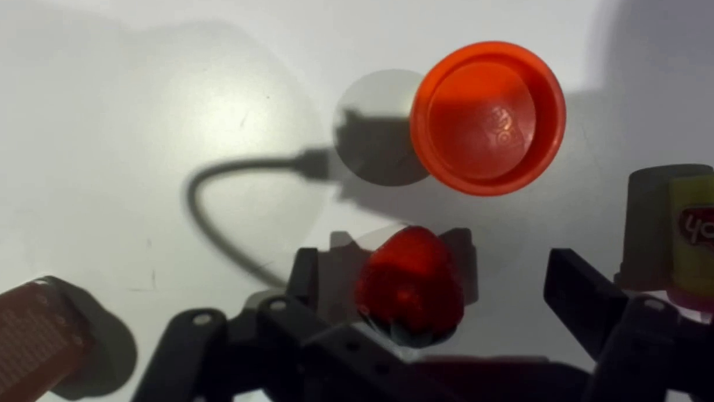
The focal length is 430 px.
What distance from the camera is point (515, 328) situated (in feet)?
0.69

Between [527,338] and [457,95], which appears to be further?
[527,338]

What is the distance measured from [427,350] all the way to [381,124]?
4.40 inches

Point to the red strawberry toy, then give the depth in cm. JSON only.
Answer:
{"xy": [411, 282], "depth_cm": 16.6}

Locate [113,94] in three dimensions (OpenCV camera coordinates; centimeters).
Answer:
(-10.8, -4.7, 18.8)

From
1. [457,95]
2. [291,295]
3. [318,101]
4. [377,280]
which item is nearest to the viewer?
[291,295]

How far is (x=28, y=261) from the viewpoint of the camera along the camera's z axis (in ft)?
0.64

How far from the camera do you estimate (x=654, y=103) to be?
0.653 ft

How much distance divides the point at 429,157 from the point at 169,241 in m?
0.13

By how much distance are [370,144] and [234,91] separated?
2.57 inches

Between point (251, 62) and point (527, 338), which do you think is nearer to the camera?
point (251, 62)

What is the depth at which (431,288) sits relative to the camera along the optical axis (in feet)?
0.55

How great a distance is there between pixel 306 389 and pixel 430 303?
79 millimetres

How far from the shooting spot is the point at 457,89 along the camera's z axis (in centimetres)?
14.4

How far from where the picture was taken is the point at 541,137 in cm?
14.6

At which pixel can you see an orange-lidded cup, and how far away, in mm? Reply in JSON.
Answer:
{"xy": [487, 120], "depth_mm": 147}

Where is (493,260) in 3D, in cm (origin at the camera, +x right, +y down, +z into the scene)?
(6.6, 2.8, 20.5)

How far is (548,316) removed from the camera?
0.21 meters

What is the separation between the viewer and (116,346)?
0.20 m
